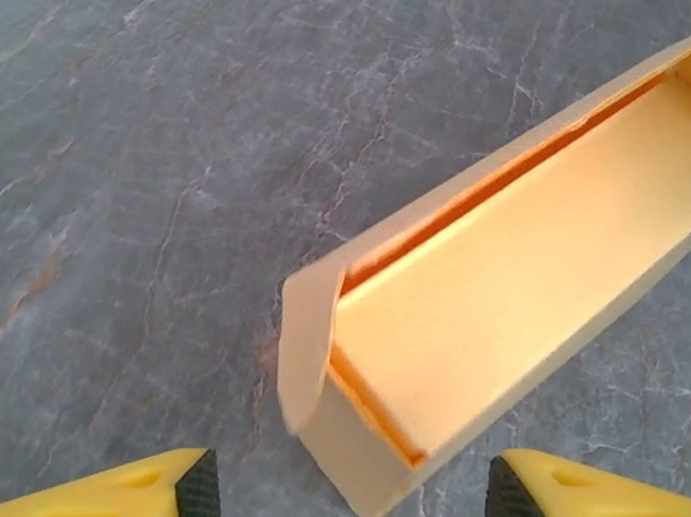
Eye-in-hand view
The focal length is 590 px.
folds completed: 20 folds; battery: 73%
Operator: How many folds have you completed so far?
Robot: You have completed 20 folds.
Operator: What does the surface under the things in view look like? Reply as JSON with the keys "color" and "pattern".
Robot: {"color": "dark gray", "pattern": "marble-like veins"}
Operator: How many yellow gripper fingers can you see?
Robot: You can see two yellow gripper fingers.
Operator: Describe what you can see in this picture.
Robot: A long, open, pale orange box that looks like cardboard or paper sits empty on a dark gray, marble-patterned surface, with the two yellow fingers of your gripper at the bottom edge.
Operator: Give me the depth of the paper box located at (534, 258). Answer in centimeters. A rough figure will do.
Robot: roughly 14 centimetres
